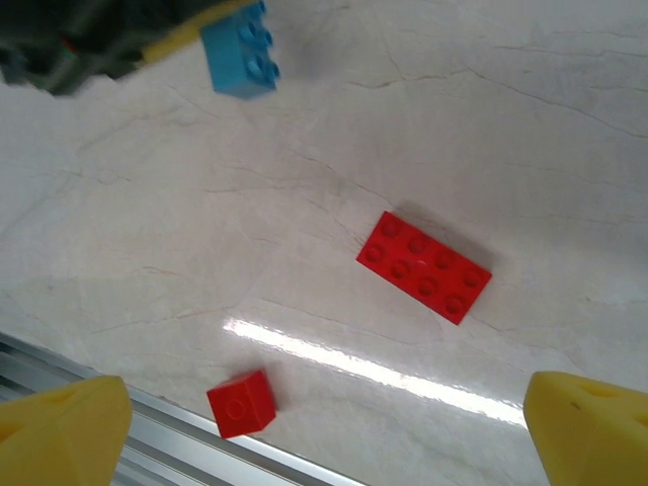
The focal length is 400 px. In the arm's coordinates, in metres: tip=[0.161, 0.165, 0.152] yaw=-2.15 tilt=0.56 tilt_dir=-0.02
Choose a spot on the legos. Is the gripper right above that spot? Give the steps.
Legos: pixel (423, 266)
Spot straight below the gripper: (404, 306)
Error right in the picture ≈ 0.013 m
Error up in the picture ≈ 0.024 m
Picture right, in the arm's axes = (cos(yaw), sin(yaw)) = (cos(-2.15), sin(-2.15)) = (-0.547, -0.837)
Picture up, in the arm's axes = (-sin(yaw), cos(yaw)) = (0.837, -0.547)
Move = error right × picture right + error up × picture up = 0.013 × (-0.547, -0.837) + 0.024 × (0.837, -0.547) = (0.013, -0.024) m
New position = tip + move = (0.161, 0.165) + (0.013, -0.024) = (0.174, 0.141) m
Length of the move = √(0.013² + (-0.024)²) = 0.027 m
Lined up (within 0.02 m)? 0.027 ≥ 0.02, so no
